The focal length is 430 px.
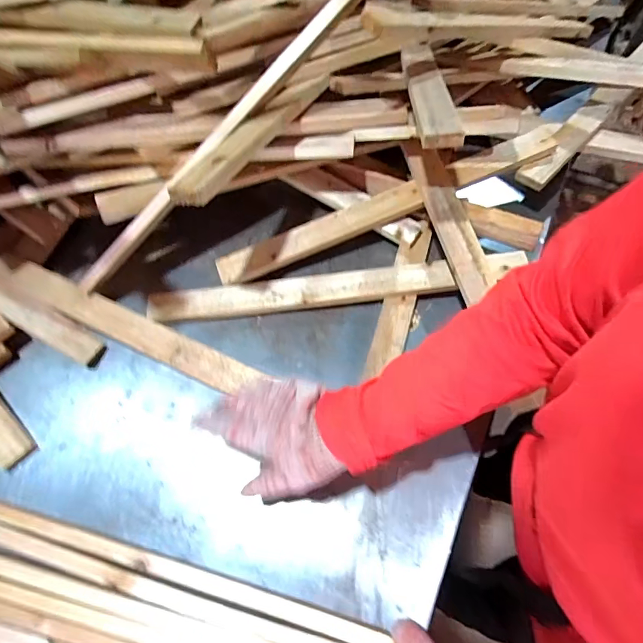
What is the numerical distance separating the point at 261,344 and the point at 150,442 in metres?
0.173

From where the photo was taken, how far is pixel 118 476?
49.3cm

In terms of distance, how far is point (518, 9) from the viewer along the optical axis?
26.36 inches

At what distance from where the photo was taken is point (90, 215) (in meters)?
0.593

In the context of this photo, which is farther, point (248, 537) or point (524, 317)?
point (248, 537)

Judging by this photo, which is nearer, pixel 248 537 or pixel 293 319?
pixel 248 537

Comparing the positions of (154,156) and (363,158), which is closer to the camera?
(154,156)

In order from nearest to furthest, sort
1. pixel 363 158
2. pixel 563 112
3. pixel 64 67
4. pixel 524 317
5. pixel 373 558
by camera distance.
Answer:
pixel 524 317, pixel 373 558, pixel 64 67, pixel 363 158, pixel 563 112

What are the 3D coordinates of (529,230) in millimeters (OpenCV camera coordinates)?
(272, -118, 566)

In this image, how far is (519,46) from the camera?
0.618 metres

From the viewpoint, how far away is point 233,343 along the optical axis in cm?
55.5

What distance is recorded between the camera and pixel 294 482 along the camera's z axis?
40.1 centimetres

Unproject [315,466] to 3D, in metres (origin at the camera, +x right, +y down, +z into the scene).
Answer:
(-0.005, 0.129, 0.388)

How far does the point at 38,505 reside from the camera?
18.68 inches

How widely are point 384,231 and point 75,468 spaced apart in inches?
18.98

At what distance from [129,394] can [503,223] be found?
52.6 centimetres

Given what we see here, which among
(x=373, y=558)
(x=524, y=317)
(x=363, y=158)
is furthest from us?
(x=363, y=158)

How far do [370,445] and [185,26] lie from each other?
502 mm

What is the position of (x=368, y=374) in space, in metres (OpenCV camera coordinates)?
(0.057, 0.064, 0.523)

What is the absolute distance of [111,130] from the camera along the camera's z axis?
519 millimetres

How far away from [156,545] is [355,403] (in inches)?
10.47

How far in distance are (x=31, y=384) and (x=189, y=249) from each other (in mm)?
274

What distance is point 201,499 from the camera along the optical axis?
47.8cm
